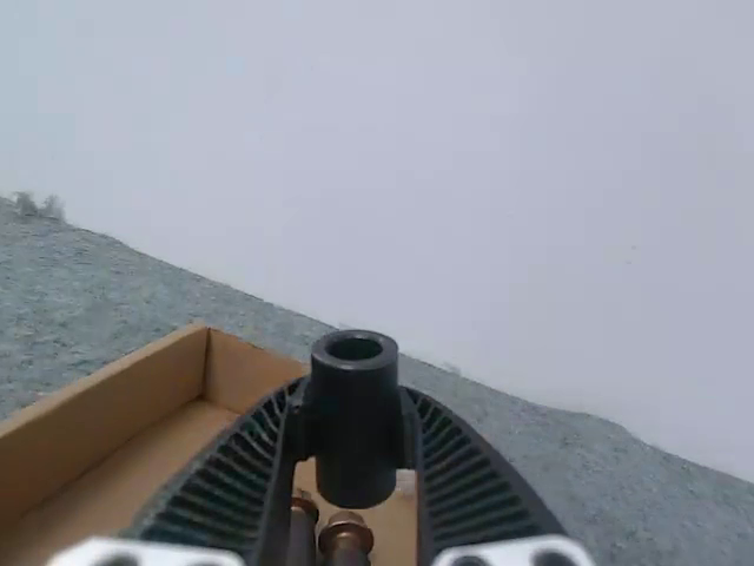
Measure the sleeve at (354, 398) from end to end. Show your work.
Real size ≈ 3.9 cm
Edges: (354, 330), (354, 507)
Size in pixels = 507 - 330 = 177 px
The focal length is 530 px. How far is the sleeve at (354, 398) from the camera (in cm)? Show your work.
Distance = focal length · real size / size in pixels = 530 · 3.9 / 177 = 11.7 cm
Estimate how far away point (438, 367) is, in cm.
41.9
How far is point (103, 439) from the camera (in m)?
0.210
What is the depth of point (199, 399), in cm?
27.3
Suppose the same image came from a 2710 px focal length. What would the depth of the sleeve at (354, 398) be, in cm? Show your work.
Distance = focal length · real size / size in pixels = 2710 · 3.9 / 177 = 59.7 cm
